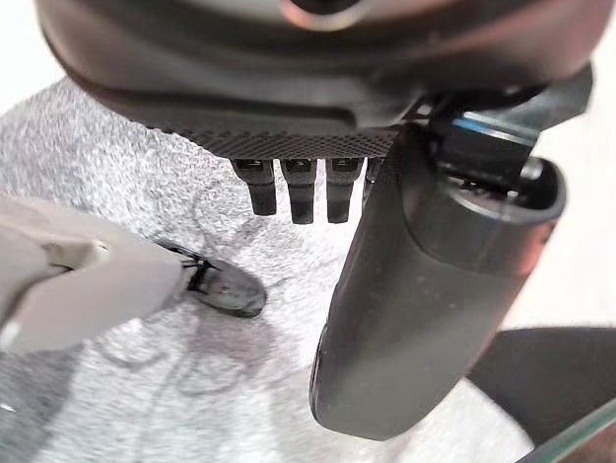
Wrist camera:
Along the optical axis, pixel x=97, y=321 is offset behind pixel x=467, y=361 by 5.0 in.
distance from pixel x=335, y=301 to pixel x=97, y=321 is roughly 7.2 in
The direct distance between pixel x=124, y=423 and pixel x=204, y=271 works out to 9.0 in.
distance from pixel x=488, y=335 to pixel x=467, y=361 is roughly 0.3 in
